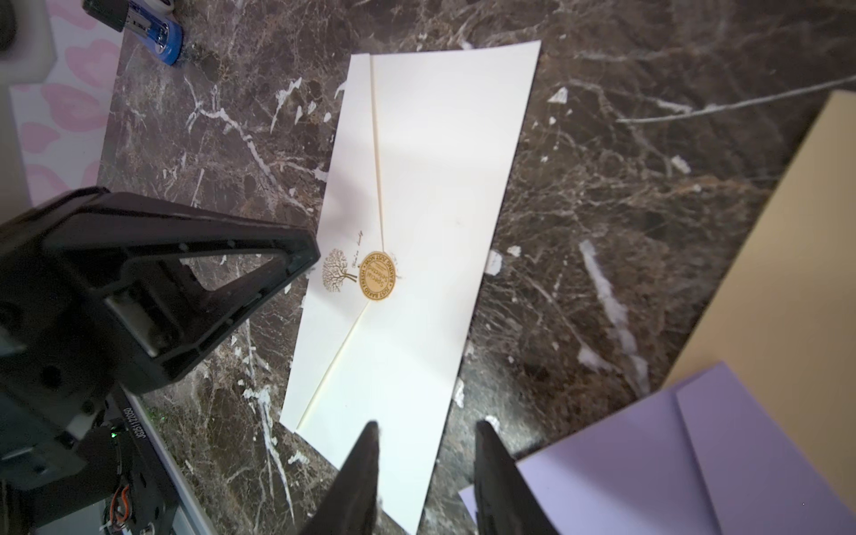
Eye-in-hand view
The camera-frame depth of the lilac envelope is 0.097 m.
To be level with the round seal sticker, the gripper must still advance 0.087 m.
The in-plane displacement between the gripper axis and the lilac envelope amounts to 0.085 m right and 0.008 m down.
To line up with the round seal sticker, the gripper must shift left.
